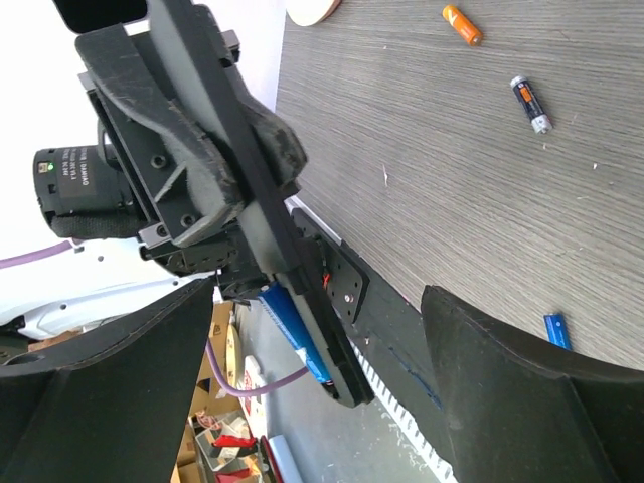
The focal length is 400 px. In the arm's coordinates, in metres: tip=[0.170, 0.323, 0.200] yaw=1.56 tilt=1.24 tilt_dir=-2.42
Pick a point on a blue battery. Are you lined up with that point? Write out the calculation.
Blue battery: at (555, 324)
Spot straight below the gripper: (316, 288)
Gap right in the image ≈ -0.017 m, ignoring height (the point only appears right of the landing spot because of the viewpoint)
Gap up in the image ≈ -0.042 m
Image right, in the arm's axes = (cos(yaw), sin(yaw)) = (cos(1.56), sin(1.56)) = (0.011, 1.000)
Image up, in the arm's axes = (-sin(yaw), cos(yaw)) = (-1.000, 0.011)
Move = gap right · image right + gap up · image up = -0.017 · (0.011, 1.000) + (-0.042) · (-1.000, 0.011) = (0.042, -0.017) m
Goal = tip + move = (0.170, 0.323) + (0.042, -0.017) = (0.212, 0.306) m
Length of the move = √(0.042² + (-0.017)²) = 0.045 m
Lined up (within 0.02 m)? 0.045 ≥ 0.02, so no
